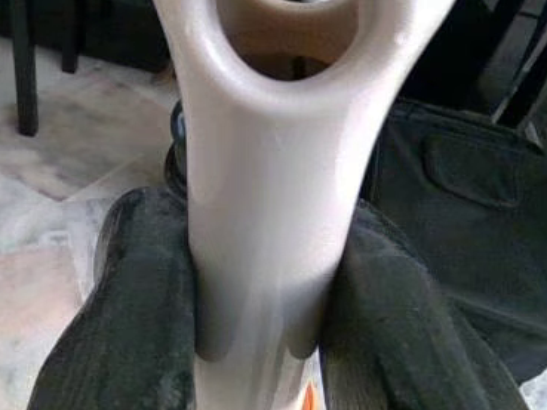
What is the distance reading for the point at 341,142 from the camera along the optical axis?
0.065m

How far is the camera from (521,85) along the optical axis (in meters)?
1.285

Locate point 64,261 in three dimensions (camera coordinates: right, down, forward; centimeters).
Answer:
(-37.3, 10.1, 103.2)

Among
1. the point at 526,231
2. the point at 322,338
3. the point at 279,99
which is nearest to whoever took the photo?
the point at 279,99

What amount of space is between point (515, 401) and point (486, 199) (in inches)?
42.49

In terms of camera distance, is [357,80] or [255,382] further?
[255,382]

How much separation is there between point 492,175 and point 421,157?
0.137 metres

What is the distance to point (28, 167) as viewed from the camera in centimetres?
115.6

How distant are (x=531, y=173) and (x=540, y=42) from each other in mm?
294

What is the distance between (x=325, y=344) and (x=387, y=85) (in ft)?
0.128

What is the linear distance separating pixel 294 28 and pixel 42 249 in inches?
41.55

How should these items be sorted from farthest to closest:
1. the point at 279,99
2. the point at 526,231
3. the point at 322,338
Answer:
1. the point at 526,231
2. the point at 322,338
3. the point at 279,99

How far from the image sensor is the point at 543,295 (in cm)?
93.6

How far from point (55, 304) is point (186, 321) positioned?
3.219 feet

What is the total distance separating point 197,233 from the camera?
77 millimetres

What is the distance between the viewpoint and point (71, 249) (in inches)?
41.49

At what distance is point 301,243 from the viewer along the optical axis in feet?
0.238

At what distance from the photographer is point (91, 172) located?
46.82 inches

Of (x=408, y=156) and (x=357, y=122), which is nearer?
(x=357, y=122)

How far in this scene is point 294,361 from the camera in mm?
92

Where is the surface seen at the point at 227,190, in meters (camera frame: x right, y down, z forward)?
(-0.005, -0.002, 0.069)

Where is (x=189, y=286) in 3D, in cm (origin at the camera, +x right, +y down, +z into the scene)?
(-1.1, 1.0, 7.6)

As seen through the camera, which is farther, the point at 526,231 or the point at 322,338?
the point at 526,231
